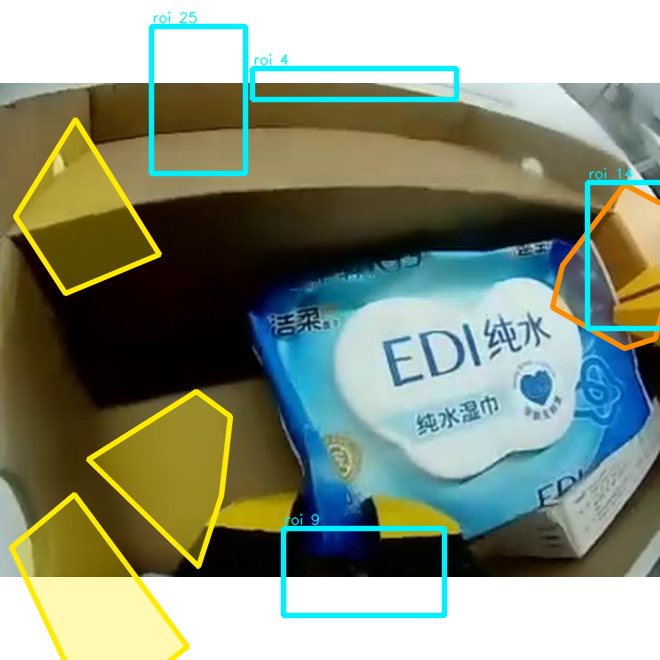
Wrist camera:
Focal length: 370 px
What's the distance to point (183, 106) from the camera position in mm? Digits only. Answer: 186
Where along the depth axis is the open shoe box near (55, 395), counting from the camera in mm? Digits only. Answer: 90
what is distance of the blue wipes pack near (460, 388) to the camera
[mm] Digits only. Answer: 124
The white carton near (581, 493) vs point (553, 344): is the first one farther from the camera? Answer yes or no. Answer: no
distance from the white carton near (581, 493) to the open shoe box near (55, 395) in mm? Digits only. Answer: 189
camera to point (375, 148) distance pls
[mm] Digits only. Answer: 177
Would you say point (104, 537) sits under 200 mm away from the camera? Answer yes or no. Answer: yes
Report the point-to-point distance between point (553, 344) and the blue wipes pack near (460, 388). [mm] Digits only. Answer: 51
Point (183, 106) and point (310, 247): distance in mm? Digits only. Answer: 152
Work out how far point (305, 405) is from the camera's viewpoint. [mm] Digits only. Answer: 122
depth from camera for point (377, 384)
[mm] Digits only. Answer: 123
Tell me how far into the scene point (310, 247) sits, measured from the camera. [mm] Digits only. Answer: 125
